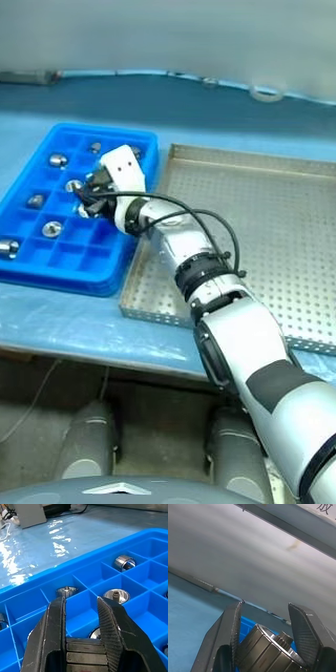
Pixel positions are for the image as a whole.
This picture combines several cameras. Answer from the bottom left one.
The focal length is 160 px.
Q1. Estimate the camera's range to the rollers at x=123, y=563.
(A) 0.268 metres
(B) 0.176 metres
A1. A

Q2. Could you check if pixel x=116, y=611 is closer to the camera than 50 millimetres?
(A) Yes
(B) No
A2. B

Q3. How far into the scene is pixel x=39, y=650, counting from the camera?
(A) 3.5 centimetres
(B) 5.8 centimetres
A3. B

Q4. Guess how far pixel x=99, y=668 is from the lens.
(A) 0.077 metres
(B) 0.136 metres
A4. A

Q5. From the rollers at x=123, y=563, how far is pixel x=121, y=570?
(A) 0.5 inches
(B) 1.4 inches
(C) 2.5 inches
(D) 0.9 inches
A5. A

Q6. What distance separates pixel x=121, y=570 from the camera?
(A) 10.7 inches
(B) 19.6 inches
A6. A

